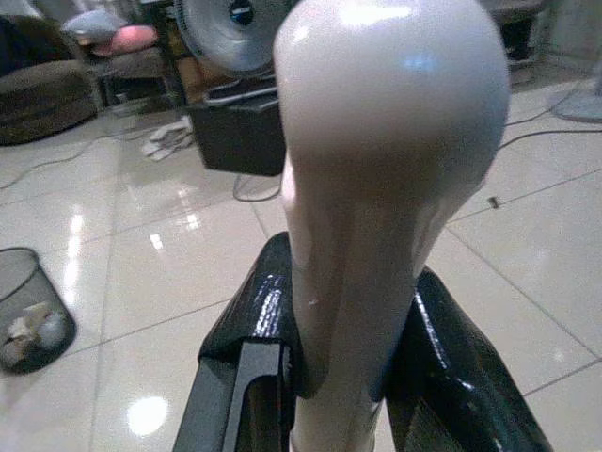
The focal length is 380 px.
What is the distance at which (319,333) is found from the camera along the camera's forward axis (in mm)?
59

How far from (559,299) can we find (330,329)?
1039 millimetres

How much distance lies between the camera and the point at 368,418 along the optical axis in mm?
82

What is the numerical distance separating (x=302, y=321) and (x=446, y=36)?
4.6 centimetres

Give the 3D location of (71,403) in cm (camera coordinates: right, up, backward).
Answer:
(-51.4, -38.8, -84.2)

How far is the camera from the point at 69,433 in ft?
2.597

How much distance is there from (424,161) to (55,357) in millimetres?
1130

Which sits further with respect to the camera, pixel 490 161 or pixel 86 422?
pixel 86 422

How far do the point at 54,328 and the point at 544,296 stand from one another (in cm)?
118.1

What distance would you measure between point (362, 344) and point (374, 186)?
2.5 cm

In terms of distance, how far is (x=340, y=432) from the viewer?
8.1 centimetres

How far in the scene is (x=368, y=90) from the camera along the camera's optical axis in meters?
0.054

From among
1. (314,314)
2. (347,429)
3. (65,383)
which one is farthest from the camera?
(65,383)

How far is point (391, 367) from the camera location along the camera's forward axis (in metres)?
0.068

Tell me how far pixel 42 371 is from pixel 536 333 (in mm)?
1144

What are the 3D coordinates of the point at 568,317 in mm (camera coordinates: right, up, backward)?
(593, -204, -860)

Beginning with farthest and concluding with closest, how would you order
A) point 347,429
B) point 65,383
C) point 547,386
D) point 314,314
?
1. point 65,383
2. point 547,386
3. point 347,429
4. point 314,314

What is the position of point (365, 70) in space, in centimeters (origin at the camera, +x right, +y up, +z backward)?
(0.8, 2.2, -5.3)

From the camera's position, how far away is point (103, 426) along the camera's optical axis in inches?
31.30

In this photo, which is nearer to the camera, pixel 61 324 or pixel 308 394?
pixel 308 394

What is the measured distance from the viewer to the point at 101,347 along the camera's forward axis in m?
0.952

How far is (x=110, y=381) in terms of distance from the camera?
0.872 meters
